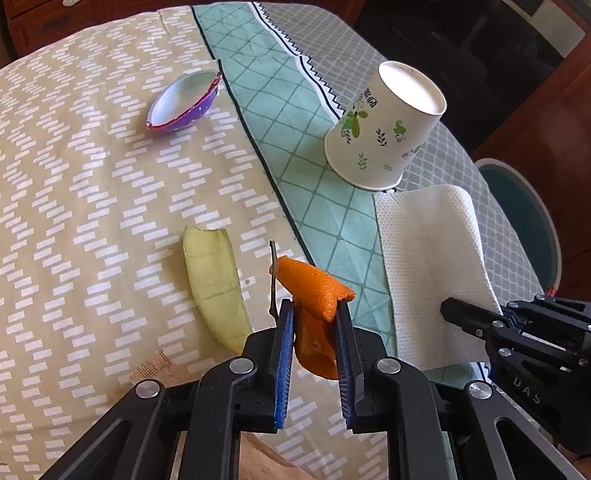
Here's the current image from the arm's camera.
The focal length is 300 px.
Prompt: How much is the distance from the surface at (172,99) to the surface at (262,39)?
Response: 140 mm

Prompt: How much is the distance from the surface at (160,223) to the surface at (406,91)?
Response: 175 mm

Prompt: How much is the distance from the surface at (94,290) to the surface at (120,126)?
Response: 128 mm

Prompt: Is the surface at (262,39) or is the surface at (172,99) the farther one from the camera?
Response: the surface at (262,39)

